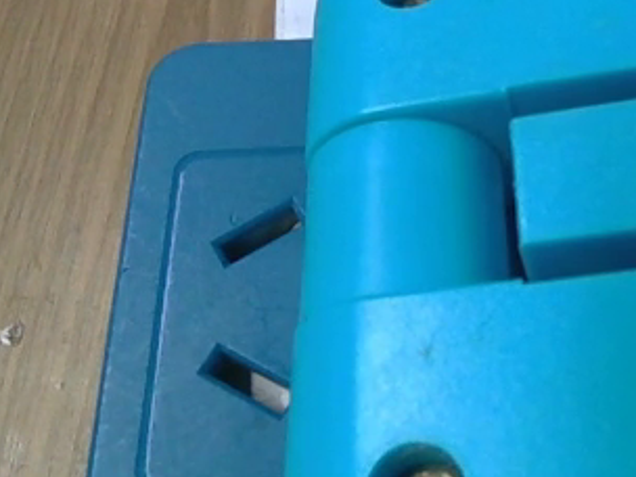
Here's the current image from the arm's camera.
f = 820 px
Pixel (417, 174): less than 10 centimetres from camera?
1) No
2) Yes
2
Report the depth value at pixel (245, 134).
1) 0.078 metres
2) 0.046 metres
1
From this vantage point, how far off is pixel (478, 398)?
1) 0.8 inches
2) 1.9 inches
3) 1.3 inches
2
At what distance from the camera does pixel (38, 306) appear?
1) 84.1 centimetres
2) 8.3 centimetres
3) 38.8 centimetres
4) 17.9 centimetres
4
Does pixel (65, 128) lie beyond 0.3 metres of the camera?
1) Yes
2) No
2
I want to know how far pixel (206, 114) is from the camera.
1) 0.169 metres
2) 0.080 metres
2
